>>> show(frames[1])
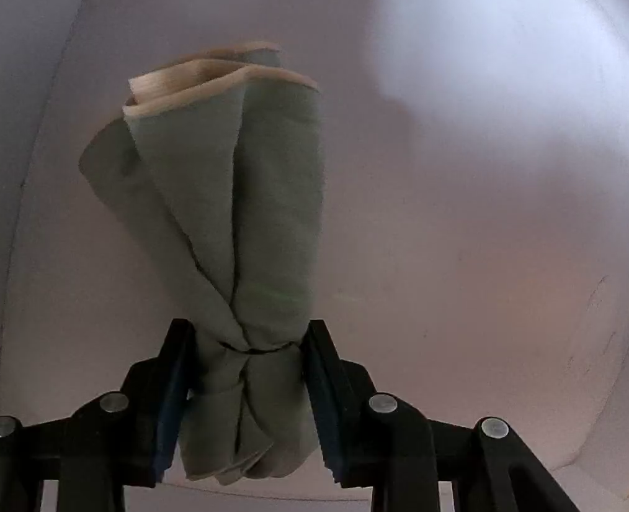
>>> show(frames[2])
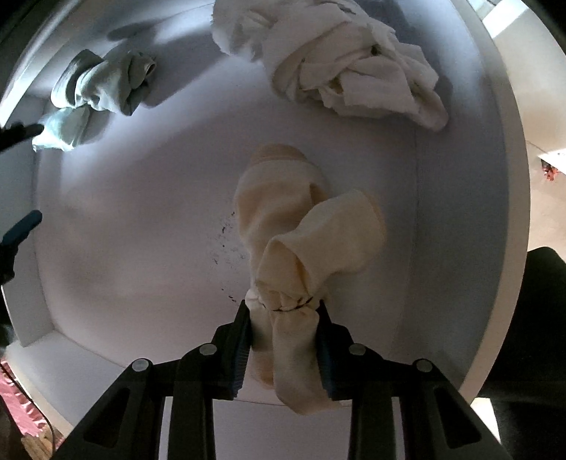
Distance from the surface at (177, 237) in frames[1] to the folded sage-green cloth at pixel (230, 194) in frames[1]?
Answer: I'd say 0.7 in.
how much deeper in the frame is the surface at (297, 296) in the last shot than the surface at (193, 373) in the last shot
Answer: It's 1.3 in farther away.
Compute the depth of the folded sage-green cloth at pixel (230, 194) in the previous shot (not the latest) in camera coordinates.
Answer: It's 3.3 in away.
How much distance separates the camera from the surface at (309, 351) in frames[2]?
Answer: About 3.6 in from the camera.
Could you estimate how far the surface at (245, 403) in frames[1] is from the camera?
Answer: 4.0 in from the camera.
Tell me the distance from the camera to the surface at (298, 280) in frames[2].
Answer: The surface at (298, 280) in frames[2] sits about 3.7 in away.
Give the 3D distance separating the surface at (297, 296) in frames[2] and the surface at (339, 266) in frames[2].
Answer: It's about 0.9 in.
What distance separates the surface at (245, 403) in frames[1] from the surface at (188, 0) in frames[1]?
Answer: Roughly 6.0 in.
